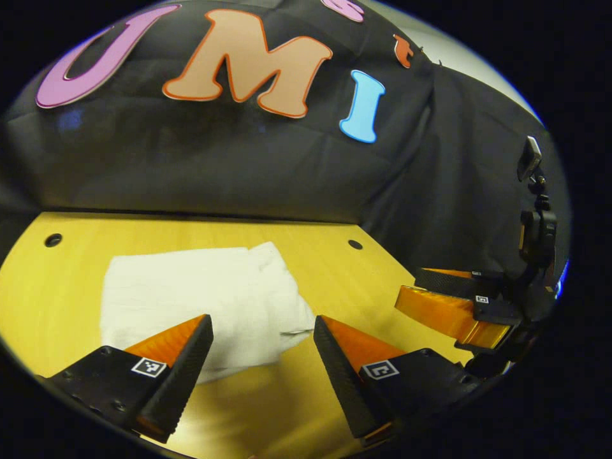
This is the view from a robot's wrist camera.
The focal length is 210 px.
Operator: What is the distance between the camera and pixel (390, 356)? Measure in metres. Round it.
Robot: roughly 0.08 m
Operator: Which one is less deep in the scene, pixel (177, 364) or pixel (196, 134)?
Robot: pixel (177, 364)
Operator: depth from camera for pixel (435, 181)
Measure in metres. Round it.
Robot: roughly 0.67 m
Operator: Please identify which of pixel (141, 174) and pixel (187, 104) is nearest the camera.
Robot: pixel (187, 104)
Operator: Pixel (121, 167) — depth? Measure in metres. Round it.
Robot: roughly 0.26 m
Operator: What's the straight distance from pixel (121, 167) over to pixel (435, 181)? Measure in metres. Round it.
Robot: roughly 0.97 m
